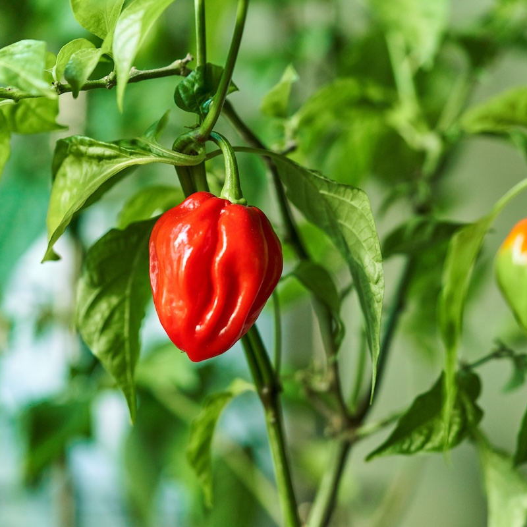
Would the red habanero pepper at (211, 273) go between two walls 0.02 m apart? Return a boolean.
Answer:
False
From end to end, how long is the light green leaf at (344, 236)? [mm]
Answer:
Approx. 77 mm.
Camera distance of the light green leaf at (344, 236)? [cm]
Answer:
Approx. 29.4 cm.
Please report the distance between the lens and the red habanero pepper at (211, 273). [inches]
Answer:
Approx. 11.5 in.
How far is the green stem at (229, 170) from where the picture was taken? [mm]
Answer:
Approx. 294 mm.
